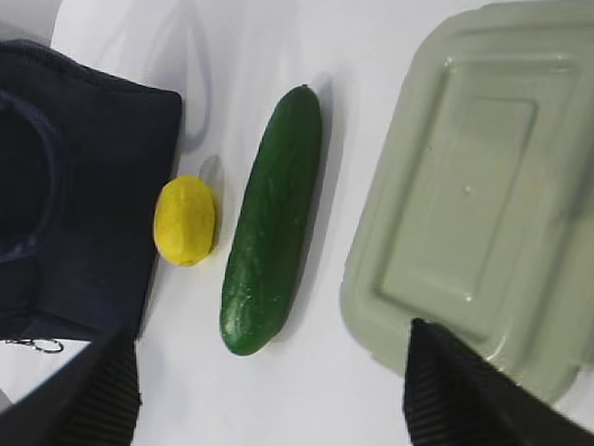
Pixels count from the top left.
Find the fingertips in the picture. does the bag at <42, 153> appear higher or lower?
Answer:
higher
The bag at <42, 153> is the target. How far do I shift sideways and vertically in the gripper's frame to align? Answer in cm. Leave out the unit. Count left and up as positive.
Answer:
(15.7, -3.3)
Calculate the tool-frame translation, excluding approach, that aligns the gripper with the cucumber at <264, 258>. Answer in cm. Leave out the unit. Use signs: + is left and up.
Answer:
(-0.1, -7.3)
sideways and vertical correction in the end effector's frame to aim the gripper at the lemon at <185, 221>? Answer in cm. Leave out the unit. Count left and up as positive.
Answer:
(5.7, -8.1)
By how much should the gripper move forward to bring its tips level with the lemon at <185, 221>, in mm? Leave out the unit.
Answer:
281
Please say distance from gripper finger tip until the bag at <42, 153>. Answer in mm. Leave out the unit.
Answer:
335
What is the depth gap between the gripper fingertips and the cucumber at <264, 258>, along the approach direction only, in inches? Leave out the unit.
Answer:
7.9
